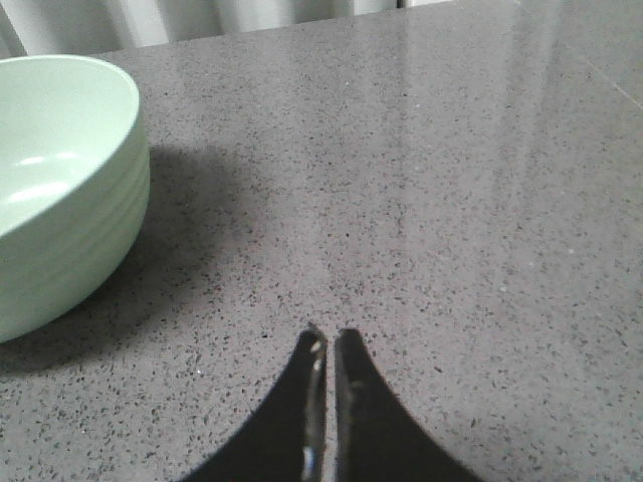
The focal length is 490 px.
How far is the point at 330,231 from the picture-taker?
30.8 cm

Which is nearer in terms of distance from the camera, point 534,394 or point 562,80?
point 534,394

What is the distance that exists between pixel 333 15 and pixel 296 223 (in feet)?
1.144

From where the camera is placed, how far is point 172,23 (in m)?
0.550

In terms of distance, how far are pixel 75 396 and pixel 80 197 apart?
100mm

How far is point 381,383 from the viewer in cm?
8.8

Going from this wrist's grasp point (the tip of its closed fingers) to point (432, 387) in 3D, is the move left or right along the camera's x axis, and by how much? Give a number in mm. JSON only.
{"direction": "right", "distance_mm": 48}

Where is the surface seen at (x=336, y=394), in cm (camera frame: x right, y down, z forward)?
(0.2, 3.2, 9.6)

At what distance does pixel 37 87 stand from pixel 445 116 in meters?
0.288

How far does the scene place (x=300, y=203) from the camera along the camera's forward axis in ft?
1.085

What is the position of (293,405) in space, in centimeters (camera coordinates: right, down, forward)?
(-0.5, 2.9, 8.1)

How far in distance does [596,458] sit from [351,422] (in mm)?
172

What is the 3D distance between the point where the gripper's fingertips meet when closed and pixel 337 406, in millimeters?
22

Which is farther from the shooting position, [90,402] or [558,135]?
[558,135]

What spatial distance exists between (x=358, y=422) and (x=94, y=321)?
23.7cm

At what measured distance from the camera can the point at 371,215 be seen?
316 mm

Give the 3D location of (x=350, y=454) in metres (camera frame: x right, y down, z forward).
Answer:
(0.003, 0.031, 0.068)

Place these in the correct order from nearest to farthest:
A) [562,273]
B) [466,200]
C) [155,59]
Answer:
[562,273] → [466,200] → [155,59]

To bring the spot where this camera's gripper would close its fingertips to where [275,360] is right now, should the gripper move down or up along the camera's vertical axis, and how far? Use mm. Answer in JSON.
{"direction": "down", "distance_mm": 33}

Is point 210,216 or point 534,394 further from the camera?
point 210,216

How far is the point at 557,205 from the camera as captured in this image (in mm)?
306

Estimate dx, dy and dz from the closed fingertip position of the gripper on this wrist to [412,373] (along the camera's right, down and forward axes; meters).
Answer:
(0.040, 0.035, 0.115)

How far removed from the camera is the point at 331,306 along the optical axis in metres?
0.265

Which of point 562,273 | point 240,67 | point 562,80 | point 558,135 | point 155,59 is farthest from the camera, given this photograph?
point 155,59

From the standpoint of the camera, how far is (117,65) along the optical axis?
52.2 centimetres

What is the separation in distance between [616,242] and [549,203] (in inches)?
1.75

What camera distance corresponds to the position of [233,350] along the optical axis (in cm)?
25.0
